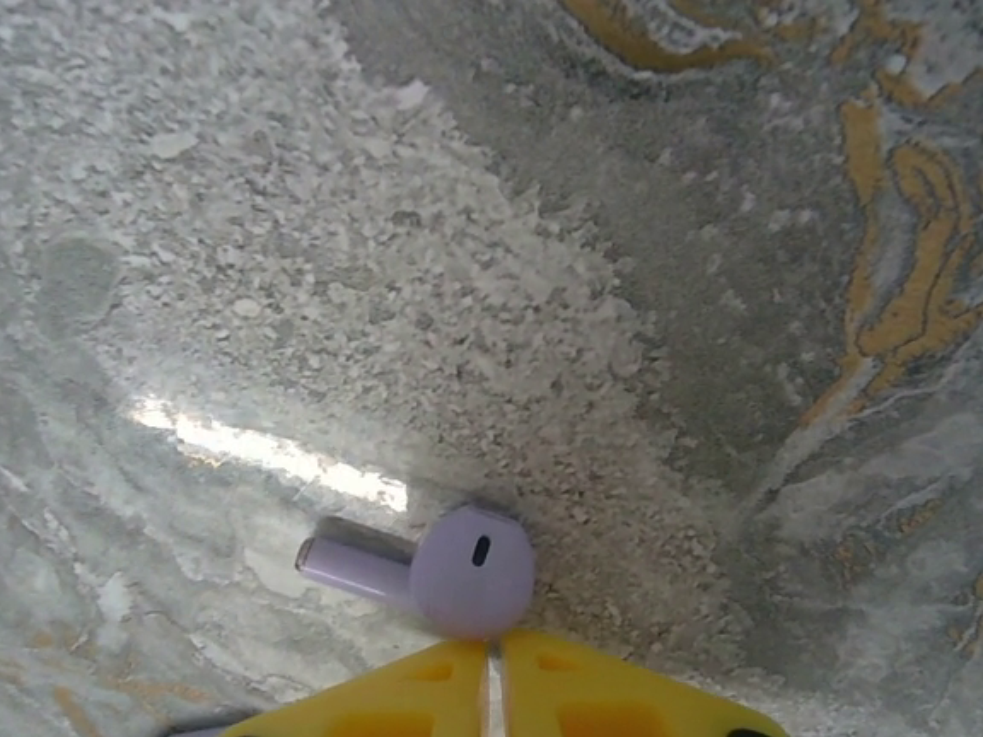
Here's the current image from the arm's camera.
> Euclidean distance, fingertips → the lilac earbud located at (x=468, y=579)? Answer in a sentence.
Right now, the lilac earbud located at (x=468, y=579) is 1.7cm from the gripper tips.
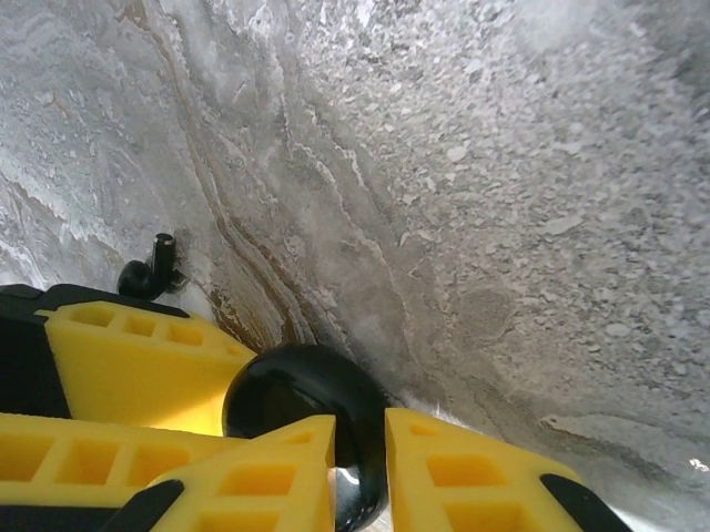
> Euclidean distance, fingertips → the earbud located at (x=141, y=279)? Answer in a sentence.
Right now, the earbud located at (x=141, y=279) is 9.8cm from the gripper tips.
